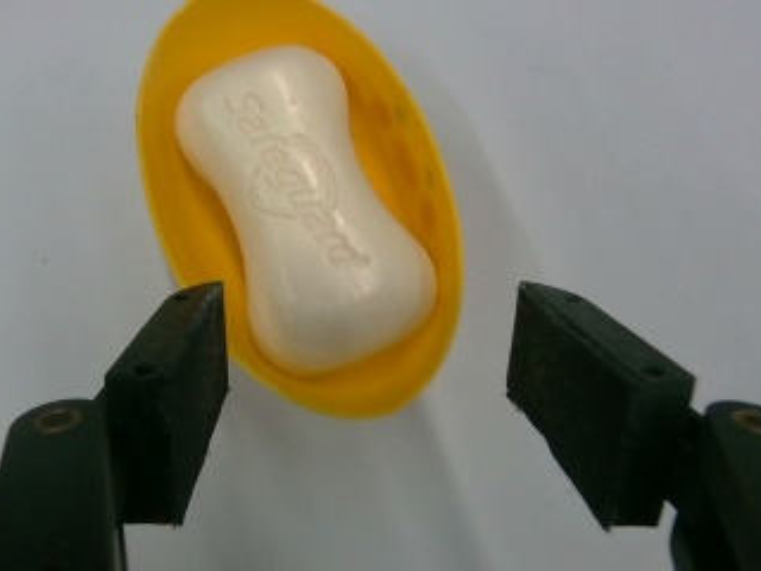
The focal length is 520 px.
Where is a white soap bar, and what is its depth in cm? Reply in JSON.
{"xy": [315, 203], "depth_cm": 14.4}
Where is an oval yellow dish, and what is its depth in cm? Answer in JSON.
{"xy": [196, 239], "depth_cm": 16.0}
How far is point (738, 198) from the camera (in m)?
0.193
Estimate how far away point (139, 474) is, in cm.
7.1
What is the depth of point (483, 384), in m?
0.176
